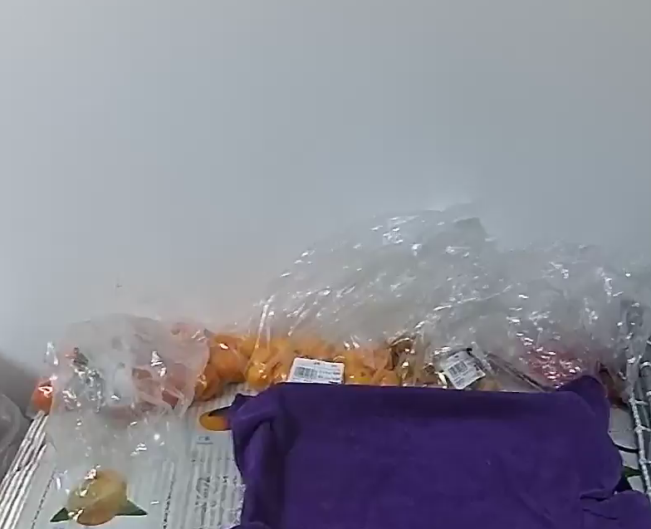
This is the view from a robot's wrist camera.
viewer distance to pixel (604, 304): 49cm.
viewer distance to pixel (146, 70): 53cm.
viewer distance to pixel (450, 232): 62cm.
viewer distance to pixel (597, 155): 61cm.
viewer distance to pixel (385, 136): 59cm.
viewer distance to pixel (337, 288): 59cm.
